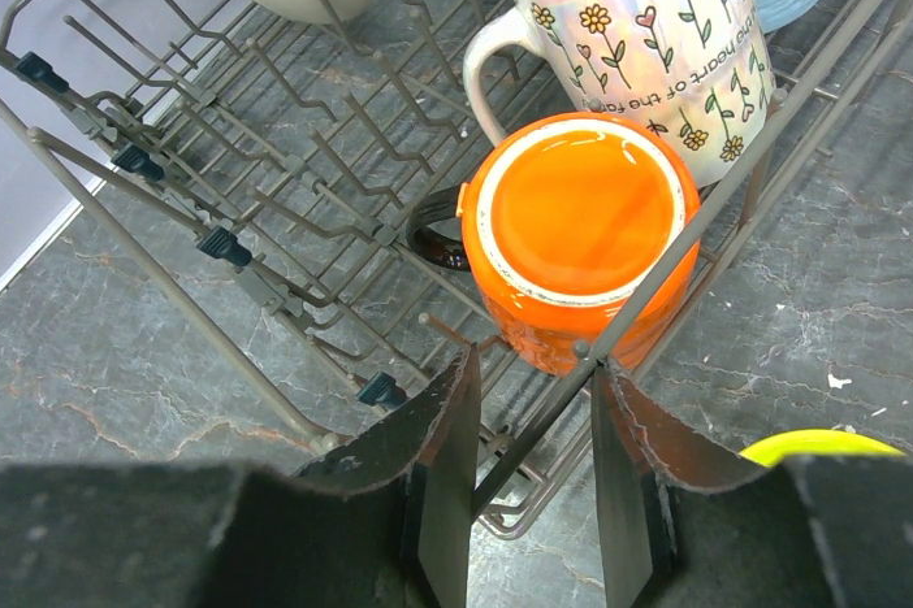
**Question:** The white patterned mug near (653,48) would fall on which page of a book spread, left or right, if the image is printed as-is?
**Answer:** Right.

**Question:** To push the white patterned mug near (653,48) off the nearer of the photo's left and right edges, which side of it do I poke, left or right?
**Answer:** Left.

